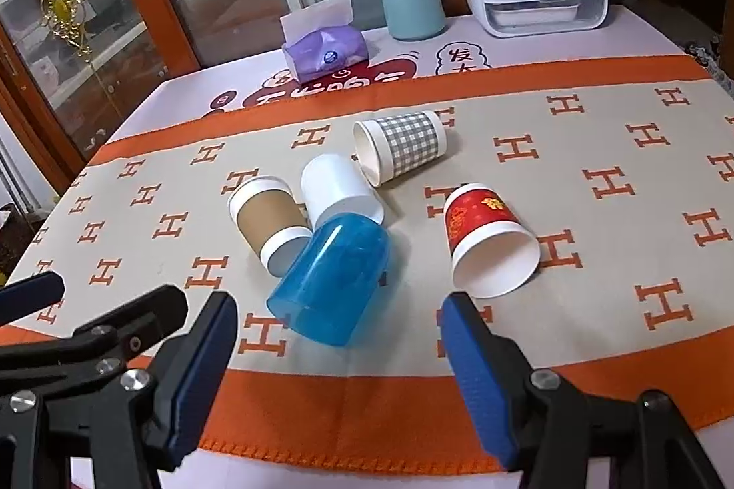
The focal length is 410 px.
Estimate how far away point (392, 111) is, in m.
0.557
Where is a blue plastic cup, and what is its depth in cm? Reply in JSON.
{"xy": [324, 294], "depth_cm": 29.6}
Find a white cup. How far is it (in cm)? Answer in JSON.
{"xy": [335, 186], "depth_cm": 38.1}
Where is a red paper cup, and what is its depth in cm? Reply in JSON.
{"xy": [495, 252], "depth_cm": 30.2}
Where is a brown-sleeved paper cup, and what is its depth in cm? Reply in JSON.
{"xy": [265, 212], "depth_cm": 37.5}
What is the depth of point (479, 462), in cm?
21.8
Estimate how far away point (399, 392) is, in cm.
27.5
